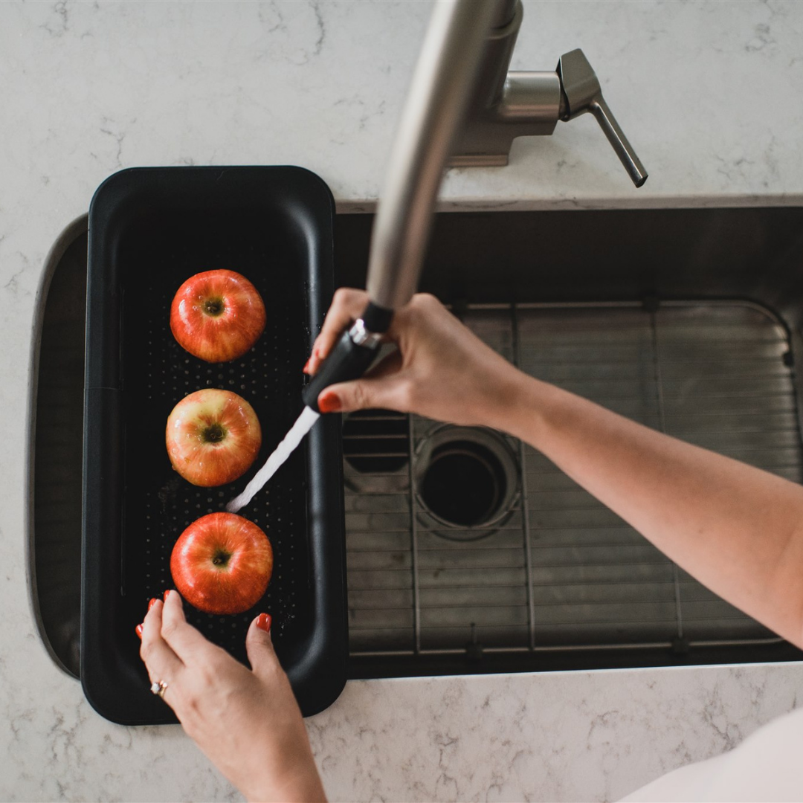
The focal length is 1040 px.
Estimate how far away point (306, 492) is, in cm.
79.5
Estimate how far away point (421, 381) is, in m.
0.659
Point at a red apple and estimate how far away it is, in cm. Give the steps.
Pixel: (221, 563)
Opposite edges: (175, 582), (270, 544)
Apparent span = sqrt((270 - 175)**2 + (582 - 544)**2) = 102 px
Actual span ~ 7.5 cm
Distance from the camera = focal length * actual span / apparent span = 1040 * 7.5 / 102 = 76.5 cm
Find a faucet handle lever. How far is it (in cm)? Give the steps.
Pixel: (594, 102)
Opposite edges: (560, 56), (642, 183)
Apparent span = sqrt((642 - 560)**2 + (183 - 56)**2) = 151 px
Actual span ~ 11.6 cm
Distance from the camera = focal length * actual span / apparent span = 1040 * 11.6 / 151 = 79.9 cm
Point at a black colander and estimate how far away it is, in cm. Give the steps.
Pixel: (161, 375)
Opposite edges: (169, 721), (206, 171)
Apparent span = sqrt((206 - 169)**2 + (721 - 171)**2) = 551 px
Actual span ~ 42.4 cm
Distance from the camera = focal length * actual span / apparent span = 1040 * 42.4 / 551 = 80.0 cm
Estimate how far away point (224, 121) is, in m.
0.856
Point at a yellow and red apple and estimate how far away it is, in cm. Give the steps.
Pixel: (213, 437)
Opposite edges: (192, 484), (231, 392)
Apparent span = sqrt((231 - 192)**2 + (484 - 392)**2) = 100 px
Actual span ~ 7.6 cm
Distance from the camera = focal length * actual span / apparent span = 1040 * 7.6 / 100 = 79.0 cm
